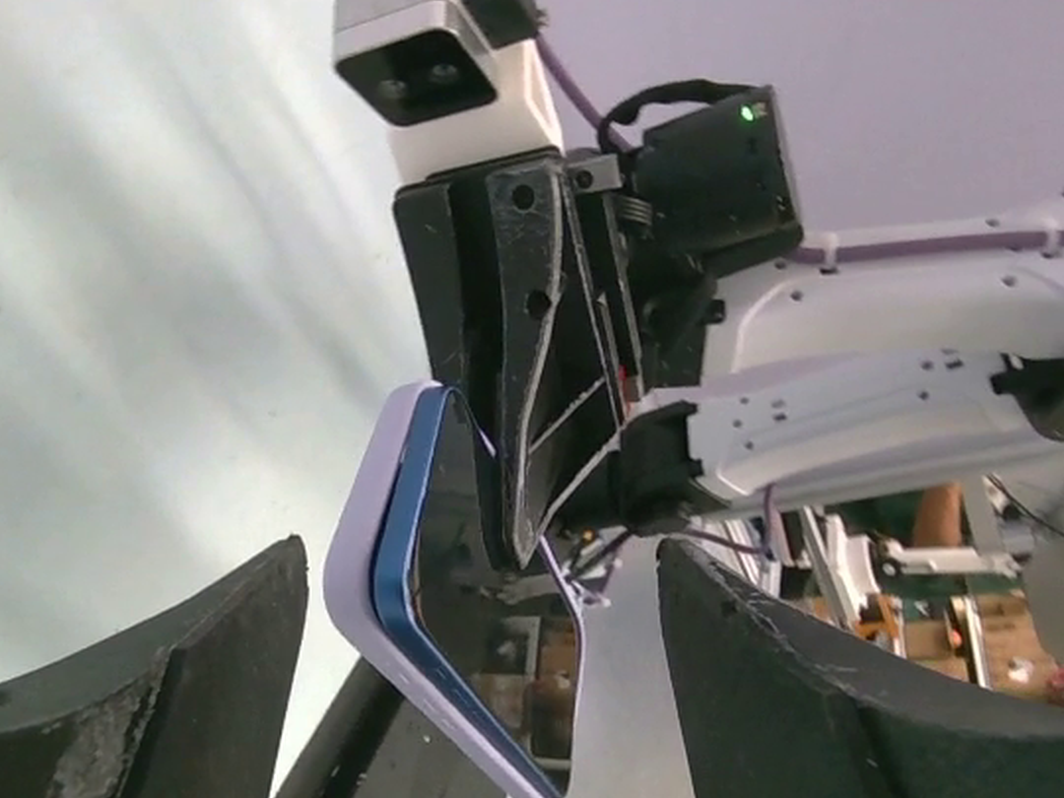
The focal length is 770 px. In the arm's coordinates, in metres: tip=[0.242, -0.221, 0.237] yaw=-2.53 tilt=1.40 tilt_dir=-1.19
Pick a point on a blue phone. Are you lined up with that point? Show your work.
Blue phone: pixel (491, 635)
Spot straight below the gripper: (369, 579)
Offset right in the image ≈ 0.056 m
Offset up in the image ≈ -0.002 m
Image right, in the arm's axes = (cos(yaw), sin(yaw)) = (cos(-2.53), sin(-2.53)) = (-0.819, -0.574)
Image up, in the arm's axes = (-sin(yaw), cos(yaw)) = (0.574, -0.819)
Move = offset right × image right + offset up × image up = 0.056 × (-0.819, -0.574) + (-0.002) × (0.574, -0.819) = (-0.047, -0.031) m
Target = tip + move = (0.242, -0.221) + (-0.047, -0.031) = (0.195, -0.252) m
Distance to move = √((-0.047)² + (-0.031)²) = 0.056 m
Lined up (within 0.02 m)? 0.056 ≥ 0.02, so no
